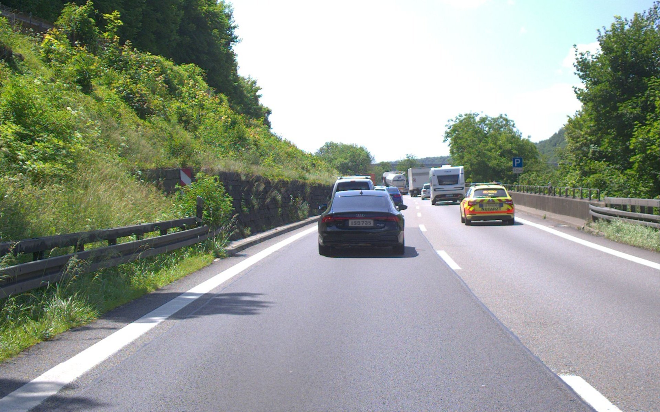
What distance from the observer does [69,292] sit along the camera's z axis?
44.2 feet

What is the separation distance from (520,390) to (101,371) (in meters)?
3.42

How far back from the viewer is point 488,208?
41.5 meters

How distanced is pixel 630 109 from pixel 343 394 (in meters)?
40.7

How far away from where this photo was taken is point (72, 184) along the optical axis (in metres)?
22.4

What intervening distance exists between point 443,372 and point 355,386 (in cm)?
101

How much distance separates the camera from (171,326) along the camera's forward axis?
12655mm

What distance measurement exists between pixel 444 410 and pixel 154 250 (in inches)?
467

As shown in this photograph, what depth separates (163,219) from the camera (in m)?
24.5

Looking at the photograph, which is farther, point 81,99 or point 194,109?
point 194,109

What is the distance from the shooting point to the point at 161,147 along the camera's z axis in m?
31.0

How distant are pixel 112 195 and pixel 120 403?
1399cm

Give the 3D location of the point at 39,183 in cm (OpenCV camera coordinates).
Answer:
(-499, -31, 2036)

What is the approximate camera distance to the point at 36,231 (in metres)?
16.1

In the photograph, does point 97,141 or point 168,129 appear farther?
point 168,129

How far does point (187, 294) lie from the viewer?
16.5 m

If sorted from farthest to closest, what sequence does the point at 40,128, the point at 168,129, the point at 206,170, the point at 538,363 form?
the point at 168,129, the point at 206,170, the point at 40,128, the point at 538,363

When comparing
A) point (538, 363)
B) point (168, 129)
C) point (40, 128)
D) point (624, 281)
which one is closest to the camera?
point (538, 363)

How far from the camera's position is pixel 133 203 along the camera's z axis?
2106cm

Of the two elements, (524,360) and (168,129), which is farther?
(168,129)

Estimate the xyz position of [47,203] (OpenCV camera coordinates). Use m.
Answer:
(-4.69, 0.03, 19.69)

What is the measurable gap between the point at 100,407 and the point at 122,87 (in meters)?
30.3

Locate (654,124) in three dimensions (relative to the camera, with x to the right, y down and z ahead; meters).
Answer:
(12.83, -3.02, 46.23)
